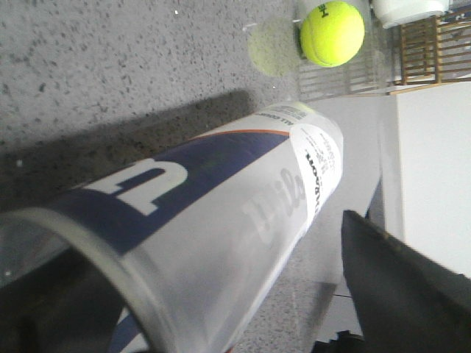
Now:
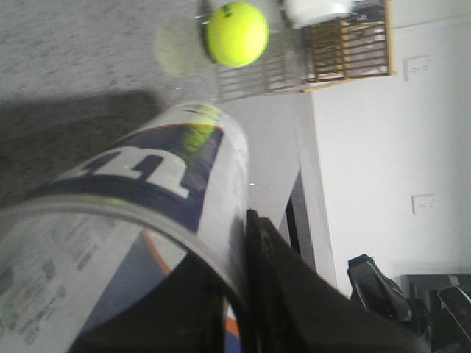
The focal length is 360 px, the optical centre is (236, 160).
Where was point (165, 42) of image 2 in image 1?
[265, 42]
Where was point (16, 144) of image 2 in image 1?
[147, 133]
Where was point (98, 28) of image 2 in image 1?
[212, 29]
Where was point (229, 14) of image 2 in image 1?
[327, 13]
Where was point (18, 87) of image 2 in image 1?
[150, 82]
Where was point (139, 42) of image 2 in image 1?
[243, 42]
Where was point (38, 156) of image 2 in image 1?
[162, 144]
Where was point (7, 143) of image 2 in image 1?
[141, 131]
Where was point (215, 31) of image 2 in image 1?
[311, 30]
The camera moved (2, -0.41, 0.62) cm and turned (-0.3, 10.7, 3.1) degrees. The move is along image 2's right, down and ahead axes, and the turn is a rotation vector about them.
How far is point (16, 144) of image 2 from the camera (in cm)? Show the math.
In image 1: (147, 133)
Lens distortion: small
Corrected for the turn = (147, 133) rotated by (0.3, -10.7, -3.1) degrees = (70, 136)
Disparity in x = 70 - 16 = 54 px
Pixels from centre = 70 - 236 = -166 px
Depth = (focal length * move right - pixels from centre * move ahead) / disparity = (360 * 2 - (-166) * 0.62) / 54 = (720 - (-102.92)) / 54 = 822.92 / 54 = 15.2 cm
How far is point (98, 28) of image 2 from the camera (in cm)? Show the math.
In image 1: (212, 29)
Lens distortion: small
Corrected for the turn = (212, 29) rotated by (0.3, -10.7, -3.1) degrees = (135, 26)
Disparity in x = 135 - 98 = 37 px
Pixels from centre = 135 - 236 = -101 px
Depth = (focal length * move right - pixels from centre * move ahead) / disparity = (360 * 2 - (-101) * 0.62) / 37 = (720 - (-62.62)) / 37 = 782.62 / 37 = 21.2 cm
